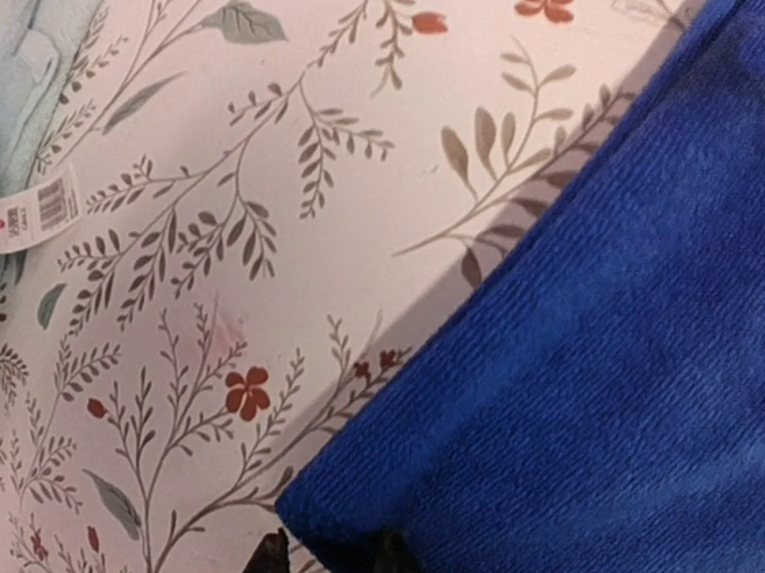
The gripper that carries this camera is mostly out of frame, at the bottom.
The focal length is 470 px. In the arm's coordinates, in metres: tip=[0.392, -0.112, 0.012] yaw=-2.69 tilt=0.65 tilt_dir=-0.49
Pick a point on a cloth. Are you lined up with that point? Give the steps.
Cloth: pixel (566, 456)
Spot straight below the gripper: (332, 552)
Offset right in the picture ≈ 0.048 m
Offset up in the picture ≈ 0.025 m
Picture right, in the arm's axes = (cos(yaw), sin(yaw)) = (cos(-2.69), sin(-2.69)) = (-0.900, -0.436)
Picture up, in the arm's axes = (-sin(yaw), cos(yaw)) = (0.436, -0.900)
Move = offset right * picture right + offset up * picture up = 0.048 * (-0.900, -0.436) + 0.025 * (0.436, -0.900) = (-0.032, -0.043) m
New position = tip + move = (0.392, -0.112) + (-0.032, -0.043) = (0.360, -0.155) m
Length of the move = sqrt((-0.032)^2 + (-0.043)^2) = 0.054 m
Lined up (within 0.02 m)? 0.054 >= 0.02, so no
